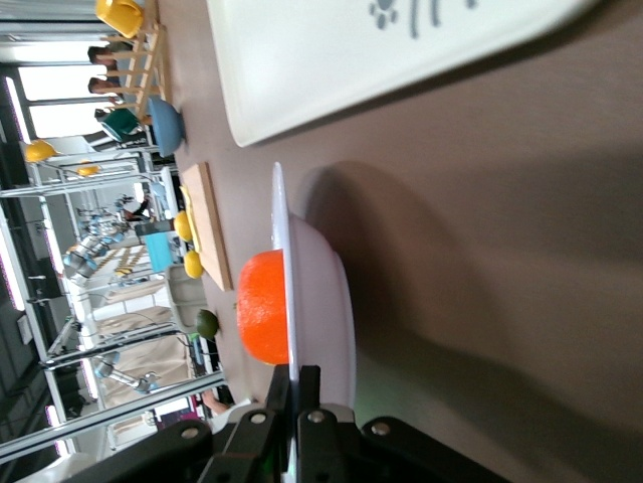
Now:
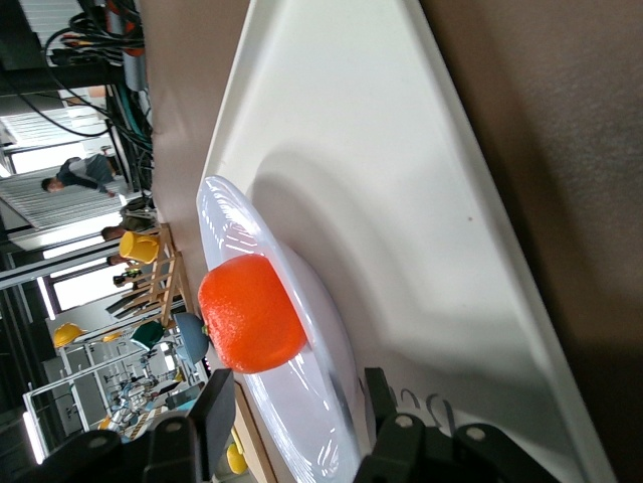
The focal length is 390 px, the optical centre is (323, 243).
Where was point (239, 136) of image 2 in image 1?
out of view
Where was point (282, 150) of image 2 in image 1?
out of view
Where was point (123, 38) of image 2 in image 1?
out of view
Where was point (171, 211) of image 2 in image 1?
out of view
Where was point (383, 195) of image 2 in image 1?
out of view
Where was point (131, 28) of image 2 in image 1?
out of view
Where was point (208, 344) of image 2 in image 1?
[181, 139]
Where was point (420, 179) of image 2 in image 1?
out of view
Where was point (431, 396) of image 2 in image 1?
out of view
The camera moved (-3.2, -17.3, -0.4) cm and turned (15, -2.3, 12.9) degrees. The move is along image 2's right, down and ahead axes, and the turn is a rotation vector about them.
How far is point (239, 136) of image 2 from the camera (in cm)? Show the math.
Same point in image 1: out of view, so can't triangulate
Estimated depth: about 26.5 cm
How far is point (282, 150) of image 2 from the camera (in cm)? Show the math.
Same point in image 1: out of view, so can't triangulate
Estimated depth: about 21.3 cm
